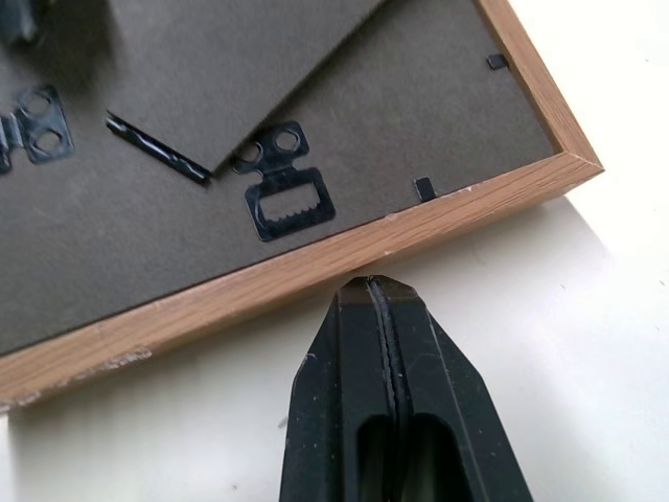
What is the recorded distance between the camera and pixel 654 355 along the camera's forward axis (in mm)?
118

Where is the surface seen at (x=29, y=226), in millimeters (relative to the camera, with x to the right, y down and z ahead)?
(-73, -6, 100)

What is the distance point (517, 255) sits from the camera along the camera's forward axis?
13.0 cm

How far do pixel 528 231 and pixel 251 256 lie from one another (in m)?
0.09

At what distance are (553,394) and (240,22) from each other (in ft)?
0.45

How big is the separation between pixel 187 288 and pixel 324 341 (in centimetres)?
4.0

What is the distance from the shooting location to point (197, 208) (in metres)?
0.10

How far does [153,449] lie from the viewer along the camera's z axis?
0.342ft

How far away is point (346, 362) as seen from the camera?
64 mm

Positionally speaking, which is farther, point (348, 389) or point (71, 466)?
point (71, 466)

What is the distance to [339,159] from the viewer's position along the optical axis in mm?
111

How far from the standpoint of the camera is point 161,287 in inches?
3.75

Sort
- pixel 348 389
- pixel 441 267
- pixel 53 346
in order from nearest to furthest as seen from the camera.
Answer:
pixel 348 389 → pixel 53 346 → pixel 441 267

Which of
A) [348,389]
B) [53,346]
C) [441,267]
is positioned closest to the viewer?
[348,389]

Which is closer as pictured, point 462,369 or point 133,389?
point 462,369

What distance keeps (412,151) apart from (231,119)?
50 millimetres

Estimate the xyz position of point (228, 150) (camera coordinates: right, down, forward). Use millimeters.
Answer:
(-26, -26, 106)

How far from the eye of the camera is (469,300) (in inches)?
4.90

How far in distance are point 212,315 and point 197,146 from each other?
0.143 feet

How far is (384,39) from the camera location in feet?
0.41

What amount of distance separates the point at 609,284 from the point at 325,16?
11.9 cm

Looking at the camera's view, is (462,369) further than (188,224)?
No

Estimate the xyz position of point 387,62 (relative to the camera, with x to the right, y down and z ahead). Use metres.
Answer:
(0.017, -0.056, 0.122)
